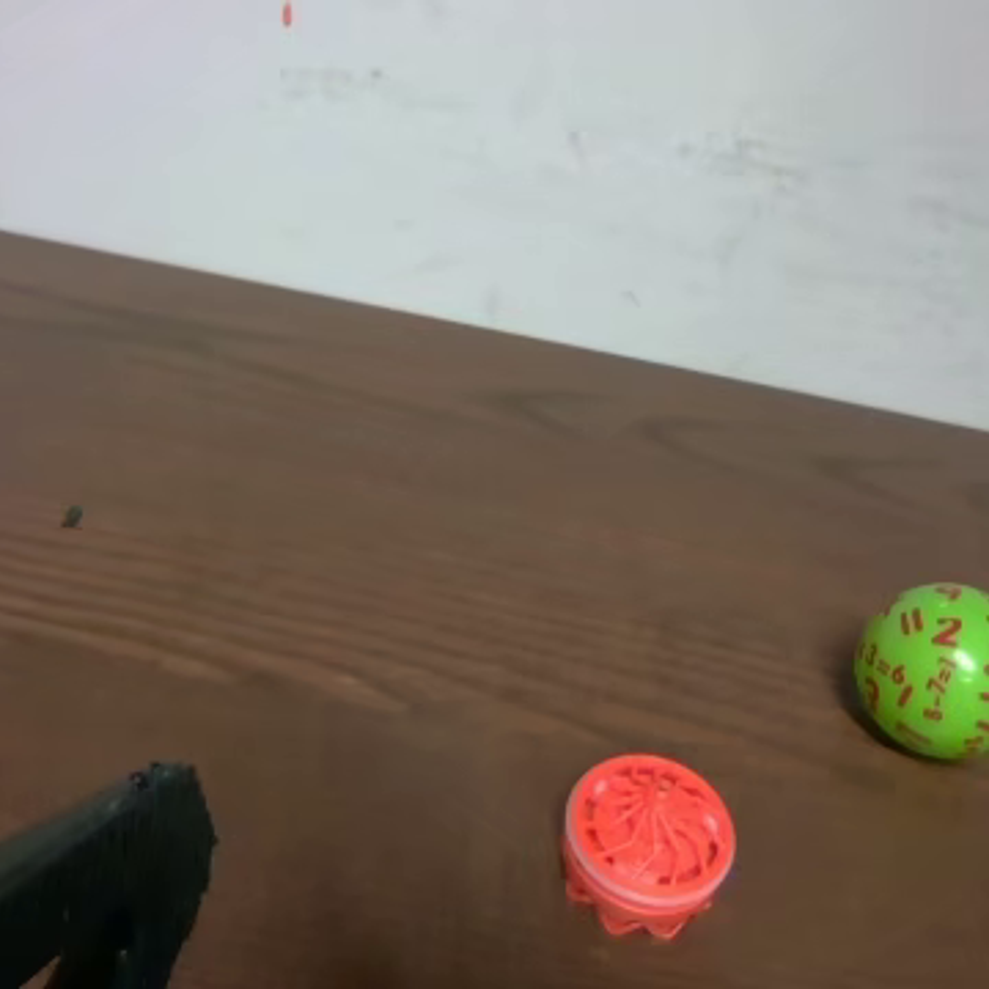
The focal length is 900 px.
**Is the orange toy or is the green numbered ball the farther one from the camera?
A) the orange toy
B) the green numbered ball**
B

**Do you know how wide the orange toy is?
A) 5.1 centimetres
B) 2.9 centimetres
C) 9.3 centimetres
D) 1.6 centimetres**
A

